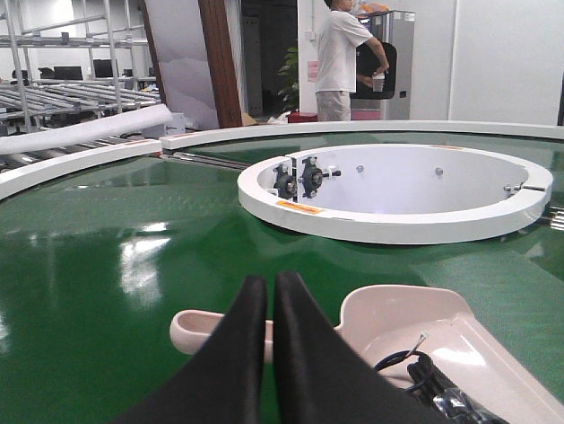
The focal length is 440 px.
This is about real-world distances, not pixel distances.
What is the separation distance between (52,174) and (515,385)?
1.03m

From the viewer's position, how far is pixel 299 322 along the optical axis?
9.5 centimetres

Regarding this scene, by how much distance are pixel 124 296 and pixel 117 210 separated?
13.67 inches

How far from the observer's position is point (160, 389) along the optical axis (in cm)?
7.9

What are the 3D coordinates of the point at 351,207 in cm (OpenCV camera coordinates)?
(18.1, -1.3, 117.6)

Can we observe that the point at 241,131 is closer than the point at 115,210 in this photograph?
No

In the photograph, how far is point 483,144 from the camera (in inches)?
53.99

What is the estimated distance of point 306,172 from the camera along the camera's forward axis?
109.4 cm

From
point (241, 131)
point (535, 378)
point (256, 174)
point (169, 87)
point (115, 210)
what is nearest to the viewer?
point (535, 378)

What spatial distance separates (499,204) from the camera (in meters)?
0.68

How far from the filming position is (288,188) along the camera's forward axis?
1012 millimetres

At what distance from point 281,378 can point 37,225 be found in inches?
30.61

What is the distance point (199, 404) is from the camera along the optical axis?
7.1cm

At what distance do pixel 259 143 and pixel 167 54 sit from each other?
91.3 centimetres

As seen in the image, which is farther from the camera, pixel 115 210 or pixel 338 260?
pixel 115 210

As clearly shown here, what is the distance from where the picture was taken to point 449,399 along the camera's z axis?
328mm

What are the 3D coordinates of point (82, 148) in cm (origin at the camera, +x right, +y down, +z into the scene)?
(-74.8, -23.7, 163.6)
